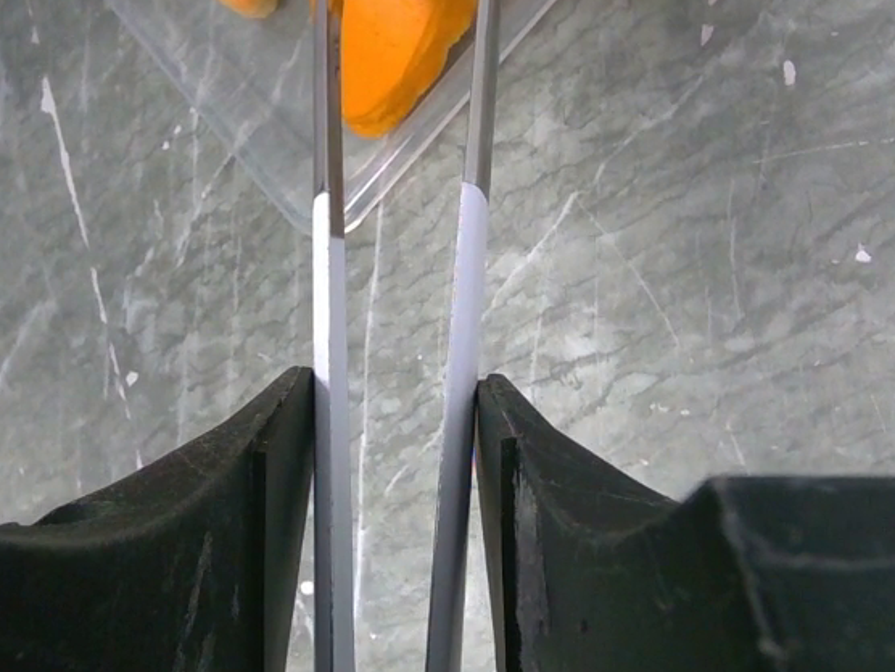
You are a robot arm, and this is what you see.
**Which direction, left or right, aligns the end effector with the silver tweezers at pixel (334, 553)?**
left

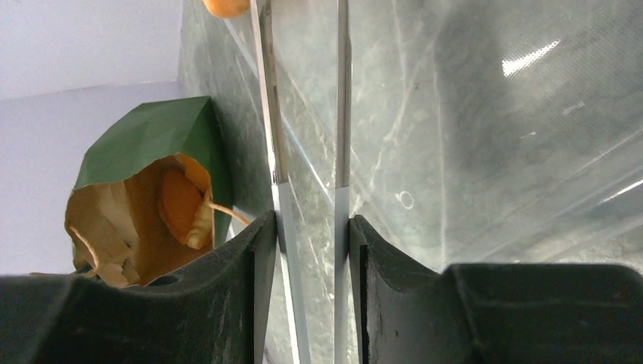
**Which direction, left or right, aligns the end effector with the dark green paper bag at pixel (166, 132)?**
left

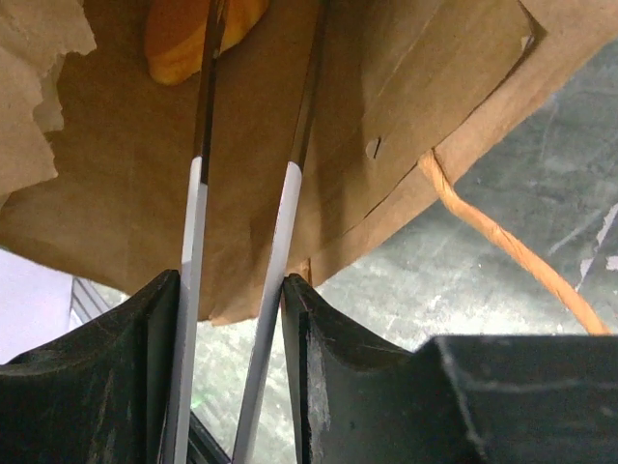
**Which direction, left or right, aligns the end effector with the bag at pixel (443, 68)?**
right

